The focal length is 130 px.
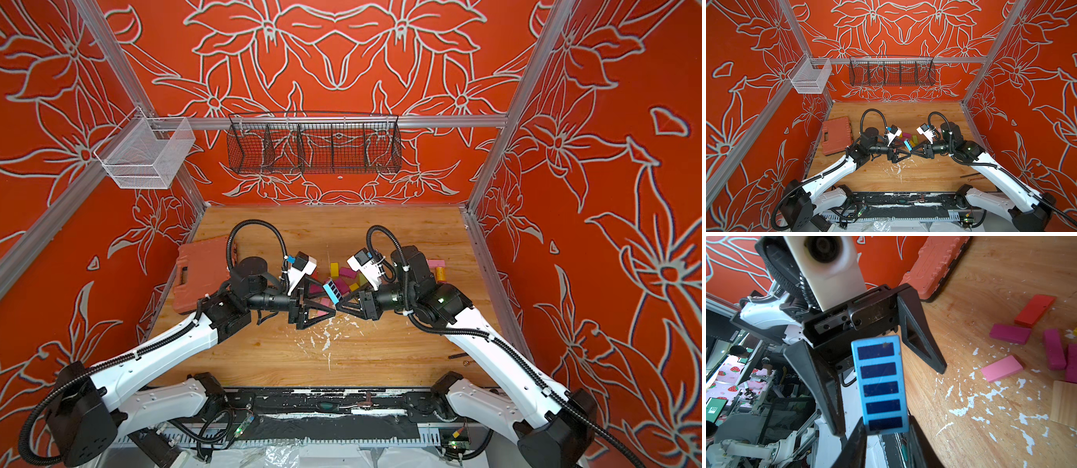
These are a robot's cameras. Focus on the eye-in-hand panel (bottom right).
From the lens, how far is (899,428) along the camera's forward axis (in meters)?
0.09

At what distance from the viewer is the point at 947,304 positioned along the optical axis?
42.7 cm

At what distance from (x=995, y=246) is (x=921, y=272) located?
22.7 centimetres

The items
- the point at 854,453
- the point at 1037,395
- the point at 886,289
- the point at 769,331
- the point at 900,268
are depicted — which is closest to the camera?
the point at 854,453

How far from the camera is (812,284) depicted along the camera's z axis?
114mm

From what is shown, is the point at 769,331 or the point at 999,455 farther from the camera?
the point at 769,331

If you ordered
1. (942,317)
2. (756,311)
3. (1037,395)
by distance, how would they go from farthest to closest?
(942,317) > (756,311) > (1037,395)

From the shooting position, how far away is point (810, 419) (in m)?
0.72

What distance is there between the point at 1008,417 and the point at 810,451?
2.773 ft

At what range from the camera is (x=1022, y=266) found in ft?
1.02

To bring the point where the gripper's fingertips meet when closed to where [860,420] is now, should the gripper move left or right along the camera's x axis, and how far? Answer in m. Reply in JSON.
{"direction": "left", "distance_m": 0.019}

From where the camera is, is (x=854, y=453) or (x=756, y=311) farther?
(x=756, y=311)

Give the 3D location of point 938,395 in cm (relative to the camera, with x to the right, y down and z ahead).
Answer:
(13.1, 11.0, 33.6)

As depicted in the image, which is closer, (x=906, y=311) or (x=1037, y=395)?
(x=906, y=311)

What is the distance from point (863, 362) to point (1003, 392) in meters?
0.30

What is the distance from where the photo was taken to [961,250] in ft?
1.49

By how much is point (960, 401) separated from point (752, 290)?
851 mm

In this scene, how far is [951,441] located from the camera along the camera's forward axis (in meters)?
0.28

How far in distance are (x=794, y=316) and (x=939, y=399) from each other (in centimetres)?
35.5

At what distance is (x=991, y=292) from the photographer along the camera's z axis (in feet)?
1.12

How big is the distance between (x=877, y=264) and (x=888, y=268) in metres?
0.06

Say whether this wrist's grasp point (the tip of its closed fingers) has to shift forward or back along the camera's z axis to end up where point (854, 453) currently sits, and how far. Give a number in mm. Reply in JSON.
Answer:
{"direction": "back", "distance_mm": 31}

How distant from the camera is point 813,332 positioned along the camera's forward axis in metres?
0.13

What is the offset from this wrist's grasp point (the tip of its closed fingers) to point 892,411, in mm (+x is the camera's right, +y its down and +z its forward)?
(2, -13, -11)

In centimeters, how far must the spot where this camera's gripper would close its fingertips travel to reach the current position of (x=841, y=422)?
3.8

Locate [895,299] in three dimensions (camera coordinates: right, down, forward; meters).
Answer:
(0.008, -0.051, 0.142)

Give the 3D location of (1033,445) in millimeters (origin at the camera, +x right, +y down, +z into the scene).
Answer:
(231, 141, 206)
